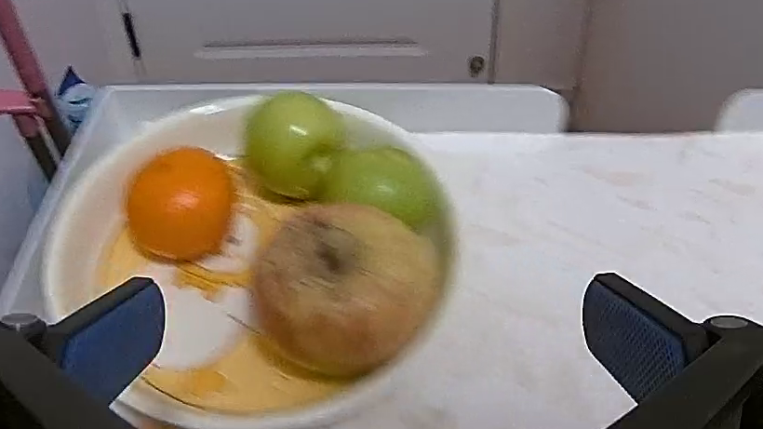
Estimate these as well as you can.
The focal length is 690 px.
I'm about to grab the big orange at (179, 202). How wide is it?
Approximately 5.2 cm.
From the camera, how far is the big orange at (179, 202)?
Approximately 31.2 cm.
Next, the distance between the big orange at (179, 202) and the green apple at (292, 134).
Approximately 6.5 cm.
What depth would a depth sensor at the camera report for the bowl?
Approximately 32.5 cm.
